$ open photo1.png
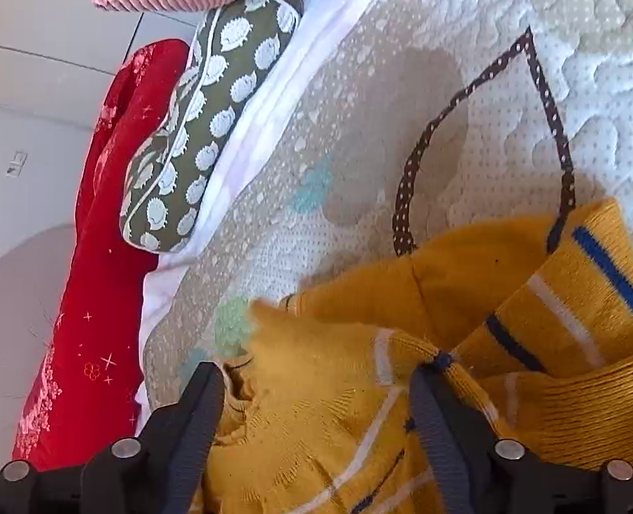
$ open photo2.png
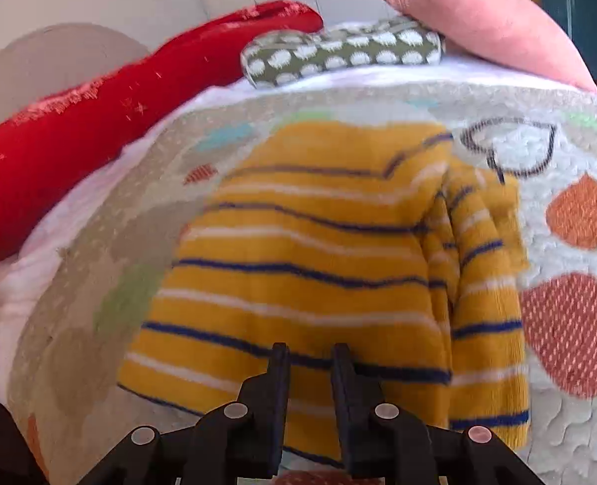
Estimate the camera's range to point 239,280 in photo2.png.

Point 239,280 in photo2.png sits about 151 mm away.

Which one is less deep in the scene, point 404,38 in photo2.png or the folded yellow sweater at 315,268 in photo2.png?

Going with the folded yellow sweater at 315,268 in photo2.png.

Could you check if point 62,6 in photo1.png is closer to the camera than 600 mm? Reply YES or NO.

NO

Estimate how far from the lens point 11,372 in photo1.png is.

Somewhere near 1179 mm.

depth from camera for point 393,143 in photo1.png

Roughly 219 mm from the viewpoint.

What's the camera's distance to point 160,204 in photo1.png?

Roughly 505 mm from the viewpoint.

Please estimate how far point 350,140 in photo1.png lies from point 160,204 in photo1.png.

About 340 mm, straight-line.

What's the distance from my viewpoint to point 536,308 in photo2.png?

About 142 mm.

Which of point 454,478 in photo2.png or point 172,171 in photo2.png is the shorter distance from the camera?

Point 454,478 in photo2.png is closer.

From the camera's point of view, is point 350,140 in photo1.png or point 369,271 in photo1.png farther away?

That's point 350,140 in photo1.png.

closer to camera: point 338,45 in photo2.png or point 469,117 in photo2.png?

That's point 469,117 in photo2.png.

